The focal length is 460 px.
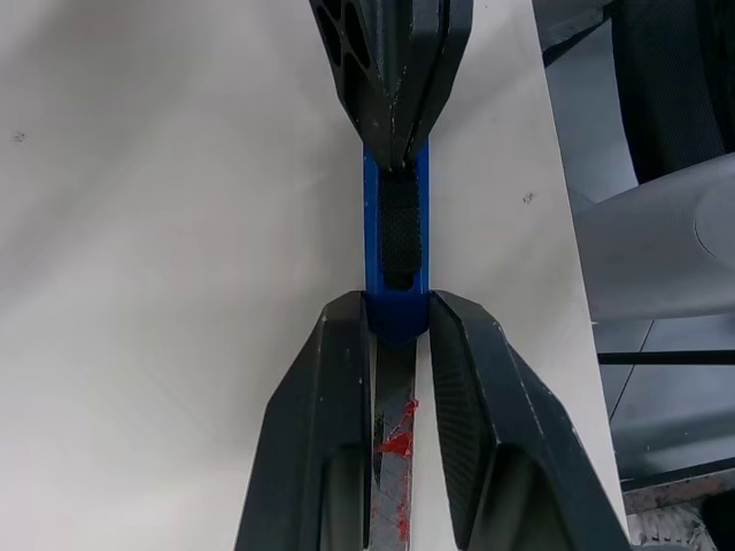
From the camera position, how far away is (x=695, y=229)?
0.902 feet

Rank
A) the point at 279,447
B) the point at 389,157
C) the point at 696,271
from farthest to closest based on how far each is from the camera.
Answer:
1. the point at 696,271
2. the point at 389,157
3. the point at 279,447

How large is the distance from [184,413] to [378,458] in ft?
0.143

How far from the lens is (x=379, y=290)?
0.095 metres

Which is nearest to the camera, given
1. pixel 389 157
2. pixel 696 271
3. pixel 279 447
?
pixel 279 447

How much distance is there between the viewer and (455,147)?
0.380ft

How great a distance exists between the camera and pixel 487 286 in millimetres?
111

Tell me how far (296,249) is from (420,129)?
1.55 inches

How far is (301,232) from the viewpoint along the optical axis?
0.106 metres

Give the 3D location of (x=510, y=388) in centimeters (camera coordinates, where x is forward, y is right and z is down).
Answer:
(6.5, 2.1, 1.6)

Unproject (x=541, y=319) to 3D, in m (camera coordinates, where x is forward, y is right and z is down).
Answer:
(0.110, 0.042, 0.010)

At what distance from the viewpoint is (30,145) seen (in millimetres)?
109

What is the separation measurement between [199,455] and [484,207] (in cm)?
8.8

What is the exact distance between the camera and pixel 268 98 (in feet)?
0.362

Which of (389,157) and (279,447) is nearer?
(279,447)

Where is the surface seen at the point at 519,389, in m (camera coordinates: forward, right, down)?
(0.066, 0.022, 0.016)

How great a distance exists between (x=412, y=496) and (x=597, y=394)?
1.99 inches

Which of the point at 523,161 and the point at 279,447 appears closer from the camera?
the point at 279,447

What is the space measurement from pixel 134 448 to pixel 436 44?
10.2 cm

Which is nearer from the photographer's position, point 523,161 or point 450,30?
point 450,30

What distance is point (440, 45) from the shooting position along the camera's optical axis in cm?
7.6

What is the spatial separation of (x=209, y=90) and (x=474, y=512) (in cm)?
10.7

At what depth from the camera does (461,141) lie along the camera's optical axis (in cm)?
11.6
